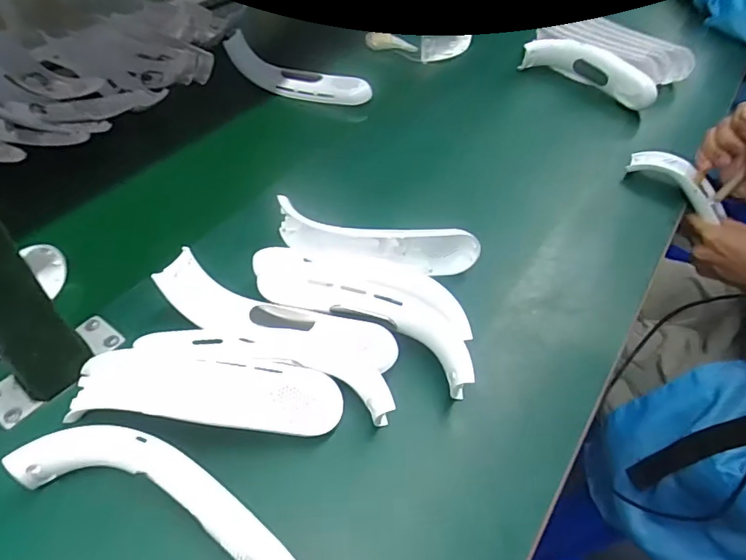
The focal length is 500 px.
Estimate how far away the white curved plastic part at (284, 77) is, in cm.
68.1
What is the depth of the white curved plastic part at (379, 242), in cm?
48.8
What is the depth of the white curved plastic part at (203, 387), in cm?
37.8
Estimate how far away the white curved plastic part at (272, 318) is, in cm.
41.3
